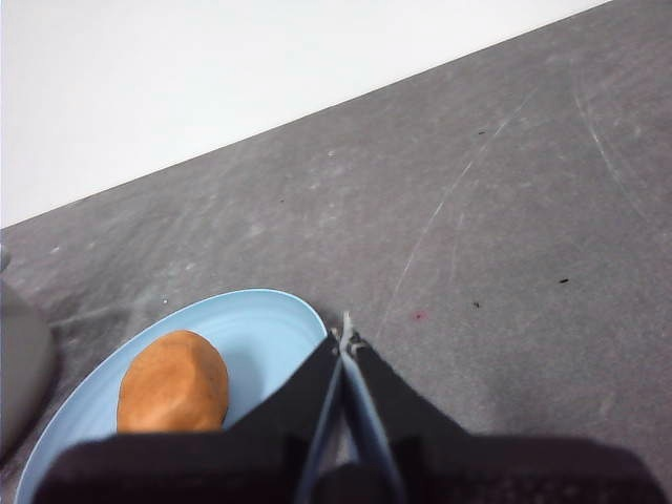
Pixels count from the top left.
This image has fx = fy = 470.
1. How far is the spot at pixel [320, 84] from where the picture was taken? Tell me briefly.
About 722 millimetres.
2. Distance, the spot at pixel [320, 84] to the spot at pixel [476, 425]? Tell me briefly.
605 millimetres
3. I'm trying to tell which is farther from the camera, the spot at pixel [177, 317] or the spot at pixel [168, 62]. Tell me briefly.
That would be the spot at pixel [168, 62].
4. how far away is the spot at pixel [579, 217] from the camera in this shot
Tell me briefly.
319 millimetres, roughly.
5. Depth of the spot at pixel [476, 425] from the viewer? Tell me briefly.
229 millimetres, roughly.
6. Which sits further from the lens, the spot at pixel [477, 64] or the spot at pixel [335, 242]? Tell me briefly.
Probably the spot at pixel [477, 64].
